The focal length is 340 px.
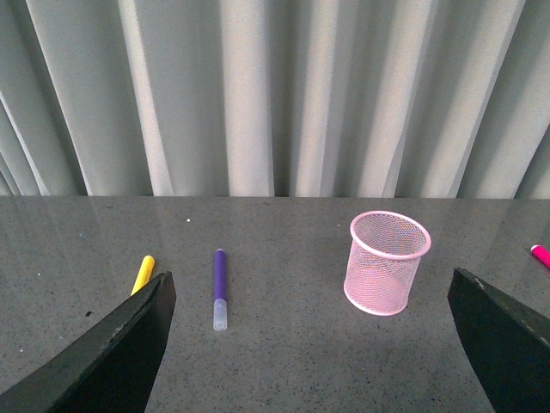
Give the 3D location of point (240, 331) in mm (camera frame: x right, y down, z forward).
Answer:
(-39, 135, 386)

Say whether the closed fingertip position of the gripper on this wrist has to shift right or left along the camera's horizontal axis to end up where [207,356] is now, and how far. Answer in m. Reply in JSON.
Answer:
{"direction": "left", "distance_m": 0.079}

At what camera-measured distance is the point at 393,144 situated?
0.601 m

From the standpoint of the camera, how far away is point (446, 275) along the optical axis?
1.569 ft

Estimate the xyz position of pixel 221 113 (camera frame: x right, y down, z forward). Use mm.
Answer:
(-95, -174, 607)

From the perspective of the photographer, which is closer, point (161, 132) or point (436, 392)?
point (436, 392)

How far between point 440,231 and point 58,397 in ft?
2.003

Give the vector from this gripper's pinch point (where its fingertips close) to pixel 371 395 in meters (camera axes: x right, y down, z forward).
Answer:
(0.083, 0.154, 0.223)

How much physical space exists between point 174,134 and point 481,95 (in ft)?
1.696

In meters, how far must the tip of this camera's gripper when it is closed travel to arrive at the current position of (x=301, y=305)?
0.335

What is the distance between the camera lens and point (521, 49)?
1.805 ft

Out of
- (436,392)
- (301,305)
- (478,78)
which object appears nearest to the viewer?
(436,392)

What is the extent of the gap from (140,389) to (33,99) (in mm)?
646

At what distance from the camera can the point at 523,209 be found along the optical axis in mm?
647

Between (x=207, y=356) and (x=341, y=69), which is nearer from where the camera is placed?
(x=207, y=356)

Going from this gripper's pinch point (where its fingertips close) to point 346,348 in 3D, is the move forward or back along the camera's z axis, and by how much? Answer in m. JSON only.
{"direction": "forward", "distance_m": 0.270}

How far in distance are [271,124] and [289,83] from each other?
0.076 metres

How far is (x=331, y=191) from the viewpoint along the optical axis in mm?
679

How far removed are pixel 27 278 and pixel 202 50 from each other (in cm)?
42.0

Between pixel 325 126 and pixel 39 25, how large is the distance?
44.3cm

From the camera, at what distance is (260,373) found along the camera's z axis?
0.342 metres

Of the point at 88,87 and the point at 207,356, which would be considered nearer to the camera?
the point at 207,356

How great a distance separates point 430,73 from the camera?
58.8 cm

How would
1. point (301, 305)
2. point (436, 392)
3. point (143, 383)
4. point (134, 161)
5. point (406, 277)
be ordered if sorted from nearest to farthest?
point (143, 383)
point (436, 392)
point (406, 277)
point (301, 305)
point (134, 161)

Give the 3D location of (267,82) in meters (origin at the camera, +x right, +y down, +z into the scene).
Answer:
(-0.011, -0.206, 0.545)

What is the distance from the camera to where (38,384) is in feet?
0.195

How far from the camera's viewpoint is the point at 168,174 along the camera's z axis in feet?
2.039
